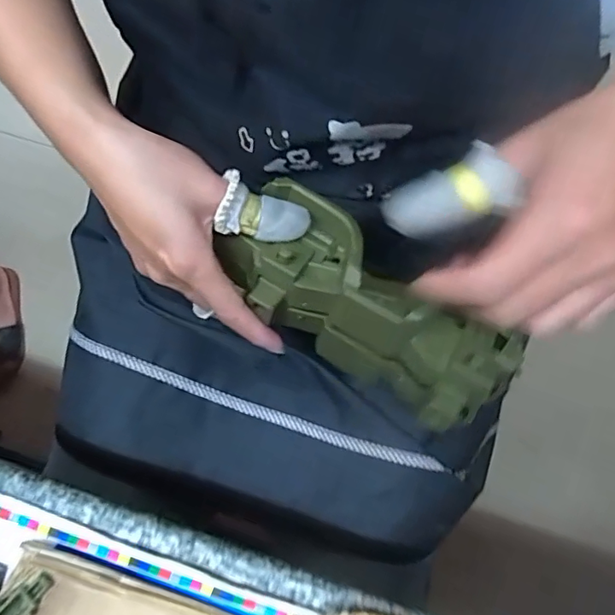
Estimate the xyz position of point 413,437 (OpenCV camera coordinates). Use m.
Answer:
(0.075, 0.092, 0.371)

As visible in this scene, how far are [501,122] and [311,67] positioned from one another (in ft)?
0.306

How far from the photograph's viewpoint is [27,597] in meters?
0.208

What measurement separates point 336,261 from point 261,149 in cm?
8.1

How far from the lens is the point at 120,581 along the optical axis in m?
0.227

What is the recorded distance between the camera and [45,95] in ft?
0.860

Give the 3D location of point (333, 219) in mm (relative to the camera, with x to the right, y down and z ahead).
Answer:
(15, -51, 301)

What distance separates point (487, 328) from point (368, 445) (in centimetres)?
13.6

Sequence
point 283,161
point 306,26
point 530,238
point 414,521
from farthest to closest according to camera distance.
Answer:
point 414,521
point 283,161
point 306,26
point 530,238

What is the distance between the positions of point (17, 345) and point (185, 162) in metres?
0.871

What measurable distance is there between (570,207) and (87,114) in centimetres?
22.1

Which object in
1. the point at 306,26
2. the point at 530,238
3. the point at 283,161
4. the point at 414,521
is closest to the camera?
the point at 530,238

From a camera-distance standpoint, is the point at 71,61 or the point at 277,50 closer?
the point at 277,50

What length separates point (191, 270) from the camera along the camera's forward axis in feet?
0.878

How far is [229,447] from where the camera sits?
0.383 metres

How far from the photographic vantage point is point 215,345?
388 mm

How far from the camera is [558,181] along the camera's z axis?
0.642 feet

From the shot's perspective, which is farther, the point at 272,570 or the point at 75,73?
the point at 75,73

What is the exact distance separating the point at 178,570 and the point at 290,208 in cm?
18.6

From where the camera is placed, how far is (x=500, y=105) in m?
0.240

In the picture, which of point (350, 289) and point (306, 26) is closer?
point (306, 26)

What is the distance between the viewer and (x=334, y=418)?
0.380m

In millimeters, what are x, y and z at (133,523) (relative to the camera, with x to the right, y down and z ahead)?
(-80, 100, 243)
